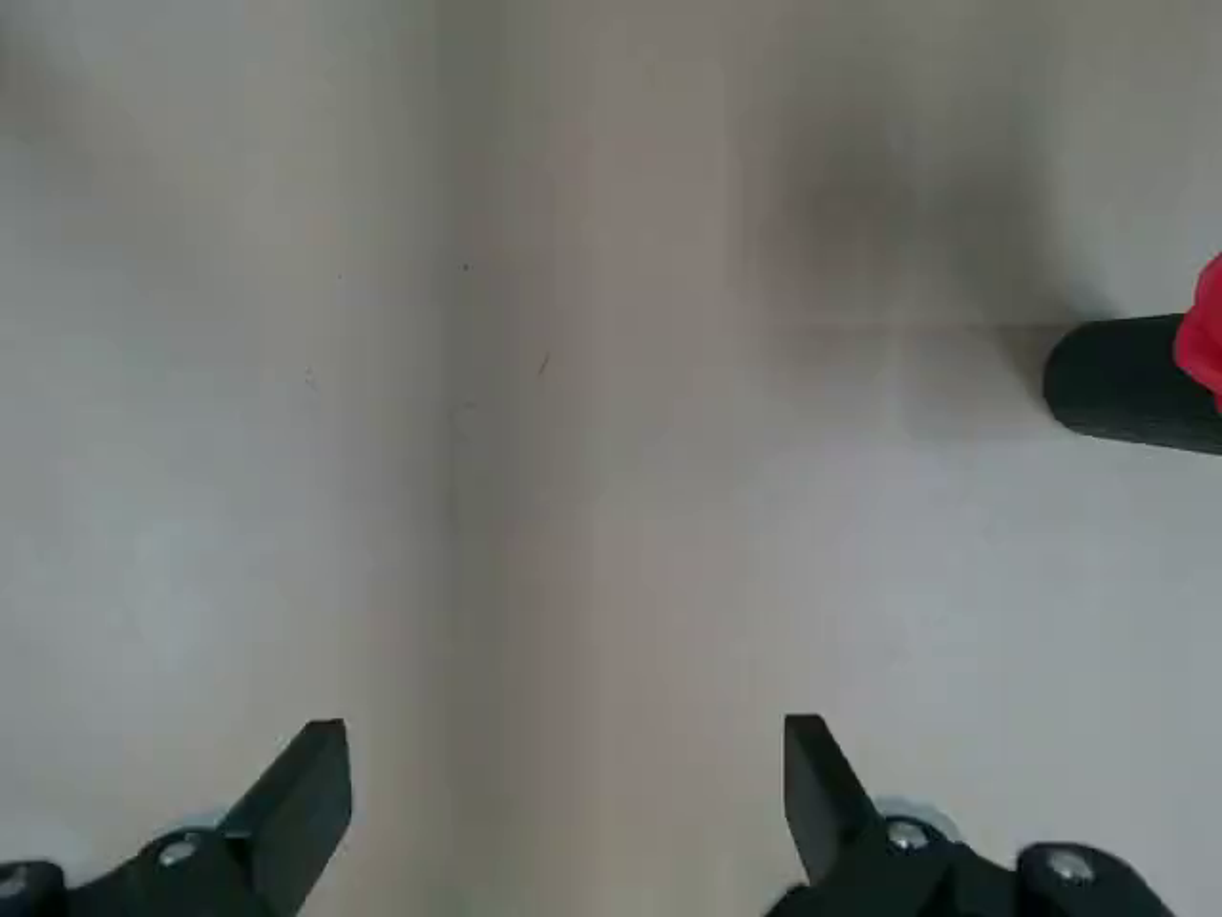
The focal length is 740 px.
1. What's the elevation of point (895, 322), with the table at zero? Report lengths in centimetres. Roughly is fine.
0 cm.
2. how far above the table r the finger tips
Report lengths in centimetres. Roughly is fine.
46 cm.
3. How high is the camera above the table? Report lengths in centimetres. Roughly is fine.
61 cm.
